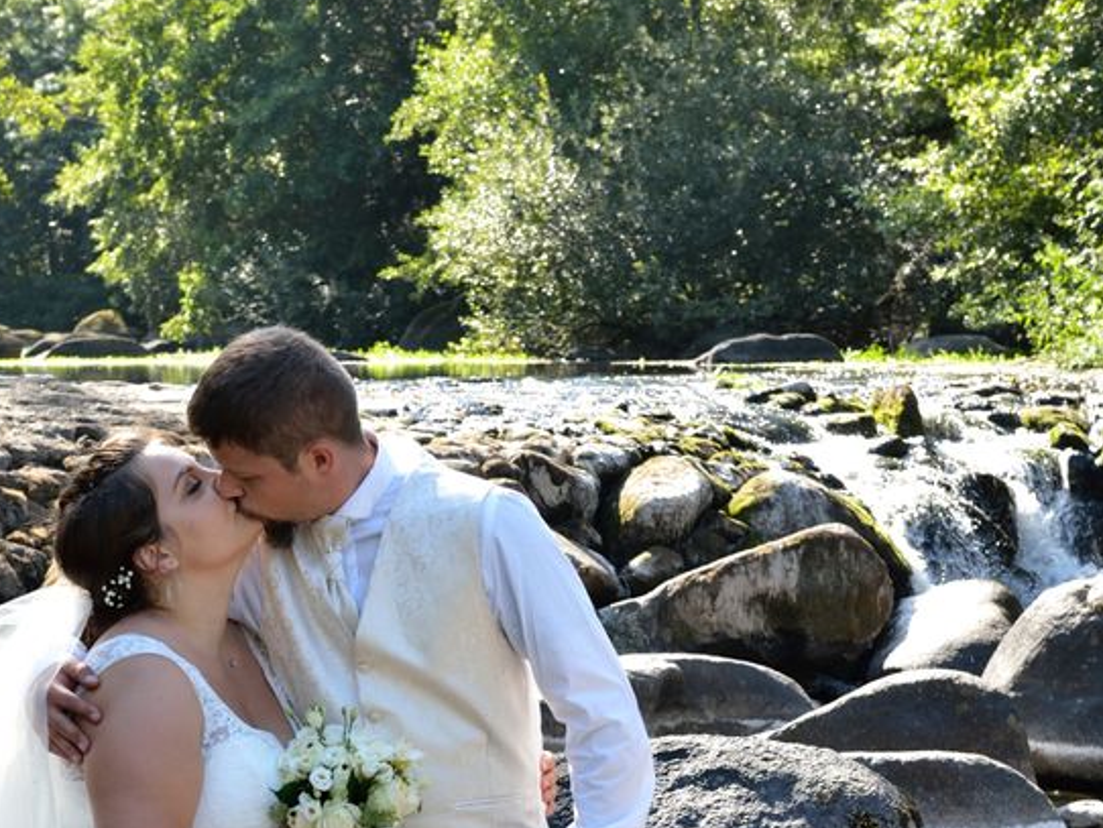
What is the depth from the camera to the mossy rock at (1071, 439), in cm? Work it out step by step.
Edges: (1047, 436), (1088, 439)
Physical span across the line of sight ~ 33.1 cm
Apparent span = sqrt((1088 - 1047)**2 + (439 - 436)**2) = 41 px
Focal length ~ 1880 px
Depth = focal length * physical span / apparent span = 1880 * 33.1 / 41 = 1517.8 cm
